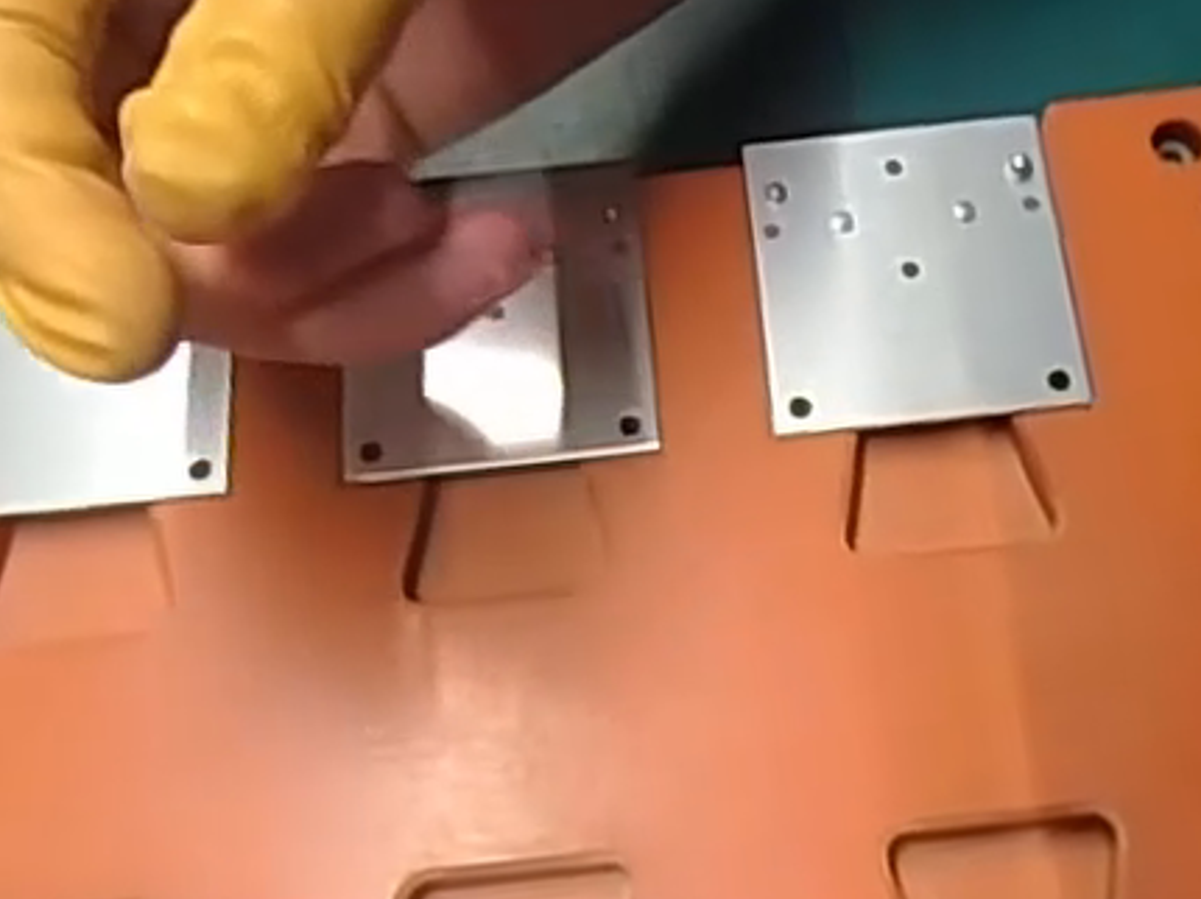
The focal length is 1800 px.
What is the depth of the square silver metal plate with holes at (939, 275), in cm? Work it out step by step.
Opposite edges: (756, 288), (1066, 254)
Physical span ≈ 4.5 cm
Apparent span = sqrt((1066 - 756)^2 + (288 - 254)^2) = 312 px
Distance = focal length * physical span / apparent span = 1800 * 4.5 / 312 = 26.0 cm
